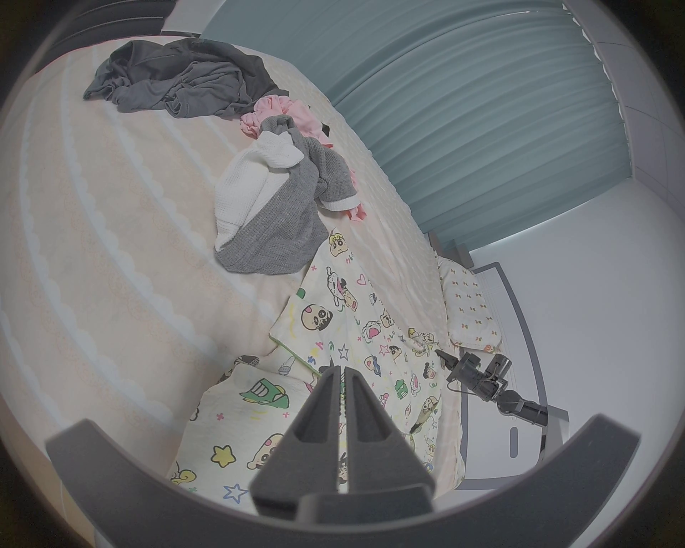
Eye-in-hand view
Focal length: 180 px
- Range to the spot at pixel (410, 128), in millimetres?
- 1039 mm.
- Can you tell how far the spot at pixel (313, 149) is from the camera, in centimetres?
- 29.2 cm.
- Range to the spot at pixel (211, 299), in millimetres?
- 171 mm.
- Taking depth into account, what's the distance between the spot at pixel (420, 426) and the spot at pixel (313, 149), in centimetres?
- 66.1 cm.
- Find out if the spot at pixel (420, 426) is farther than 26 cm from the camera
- Yes.
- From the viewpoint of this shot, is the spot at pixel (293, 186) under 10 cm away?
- No.
